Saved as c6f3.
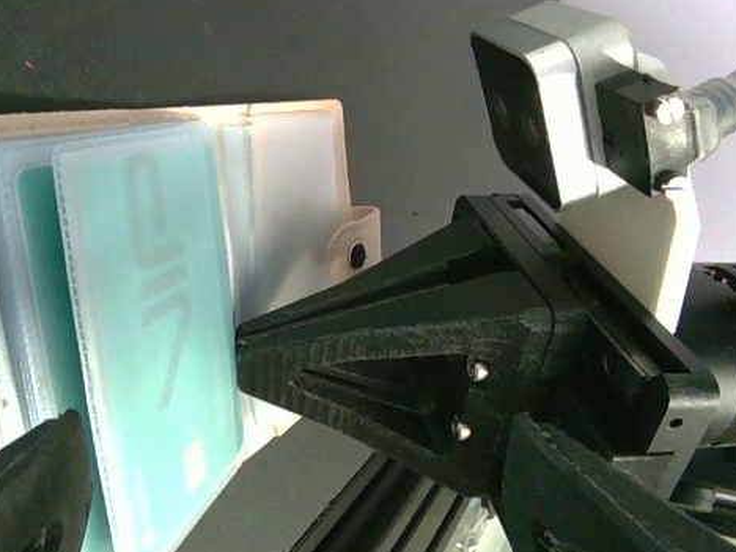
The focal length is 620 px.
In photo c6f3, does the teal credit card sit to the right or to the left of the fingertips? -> left
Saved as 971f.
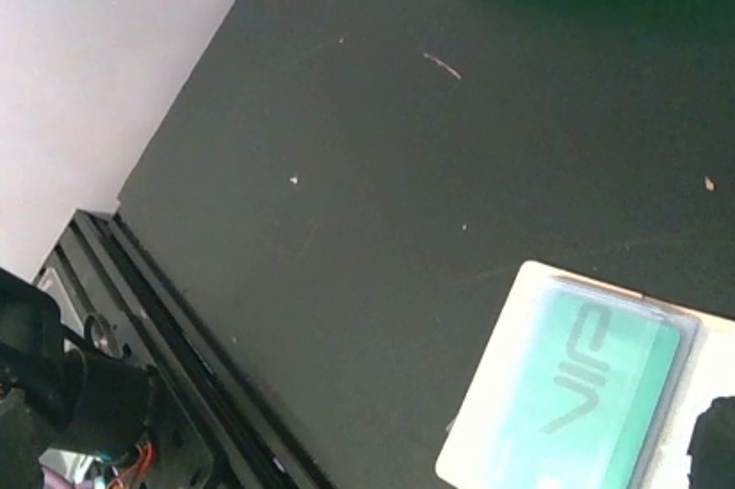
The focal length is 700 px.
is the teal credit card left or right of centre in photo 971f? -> right
